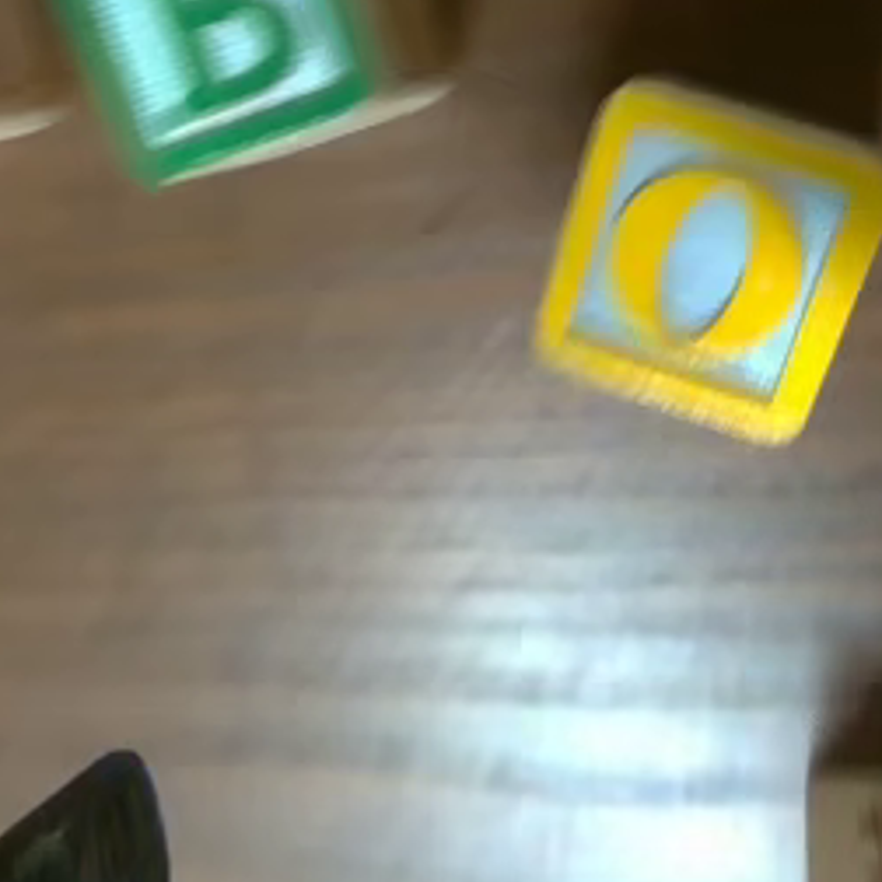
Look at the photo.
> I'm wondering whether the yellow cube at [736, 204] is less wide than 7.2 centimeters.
yes
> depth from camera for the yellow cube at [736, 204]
11.3 centimeters
